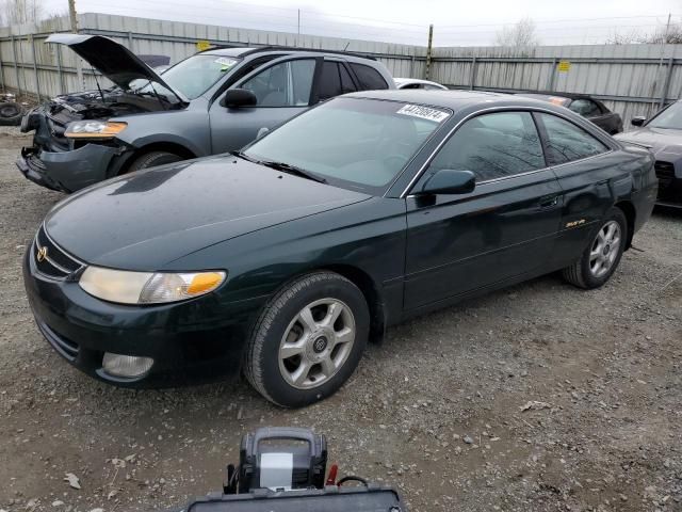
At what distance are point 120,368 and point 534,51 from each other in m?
16.8

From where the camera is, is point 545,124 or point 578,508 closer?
point 578,508

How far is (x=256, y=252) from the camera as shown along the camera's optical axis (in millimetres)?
2488

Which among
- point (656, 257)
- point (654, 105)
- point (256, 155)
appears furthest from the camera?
point (654, 105)

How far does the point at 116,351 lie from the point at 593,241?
3.53m

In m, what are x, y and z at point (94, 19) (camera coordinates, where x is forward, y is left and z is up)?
(12.09, 5.30, 5.07)

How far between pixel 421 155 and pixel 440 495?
5.81ft

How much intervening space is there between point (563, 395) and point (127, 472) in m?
2.26

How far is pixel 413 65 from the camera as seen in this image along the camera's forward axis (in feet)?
60.4

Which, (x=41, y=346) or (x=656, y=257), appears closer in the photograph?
(x=41, y=346)

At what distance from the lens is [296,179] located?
3195 millimetres

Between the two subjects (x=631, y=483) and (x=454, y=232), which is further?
(x=454, y=232)

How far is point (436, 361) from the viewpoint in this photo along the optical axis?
3.38 m

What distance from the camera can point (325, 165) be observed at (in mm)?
3361

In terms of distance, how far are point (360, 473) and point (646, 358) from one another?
2.18 metres

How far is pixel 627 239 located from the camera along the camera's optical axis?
15.5 ft

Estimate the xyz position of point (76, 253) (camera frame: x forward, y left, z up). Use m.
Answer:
(2.52, 1.18, 0.01)

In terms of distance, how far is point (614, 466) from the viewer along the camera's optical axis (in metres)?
2.57

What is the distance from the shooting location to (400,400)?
2.97 meters

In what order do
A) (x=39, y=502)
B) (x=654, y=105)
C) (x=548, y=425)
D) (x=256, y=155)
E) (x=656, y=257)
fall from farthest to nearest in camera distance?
1. (x=654, y=105)
2. (x=656, y=257)
3. (x=256, y=155)
4. (x=548, y=425)
5. (x=39, y=502)

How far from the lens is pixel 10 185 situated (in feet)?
22.9

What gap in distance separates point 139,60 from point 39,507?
3.95m

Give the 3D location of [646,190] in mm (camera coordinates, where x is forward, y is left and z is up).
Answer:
(4691, -2543, 546)
